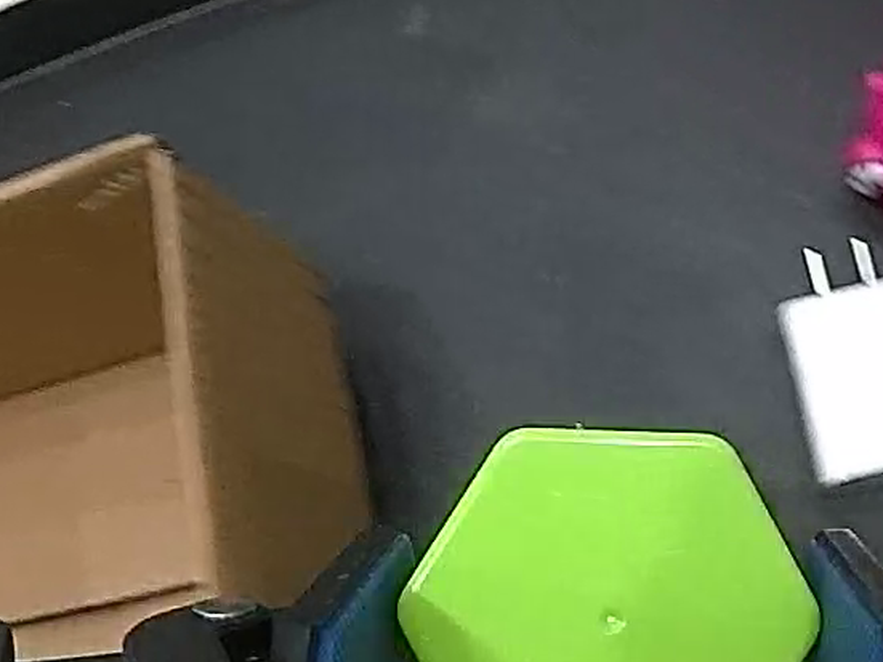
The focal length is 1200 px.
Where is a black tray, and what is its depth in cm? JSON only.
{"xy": [542, 79], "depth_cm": 32.9}
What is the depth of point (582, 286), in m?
0.306
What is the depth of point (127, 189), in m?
0.236
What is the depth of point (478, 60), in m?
0.334
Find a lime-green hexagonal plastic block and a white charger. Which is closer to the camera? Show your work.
Lime-green hexagonal plastic block: at (604, 614), depth ≈ 11.7 cm
White charger: at (862, 347), depth ≈ 27.2 cm
Compare the depths: 11.7 < 27.2
Closer: lime-green hexagonal plastic block
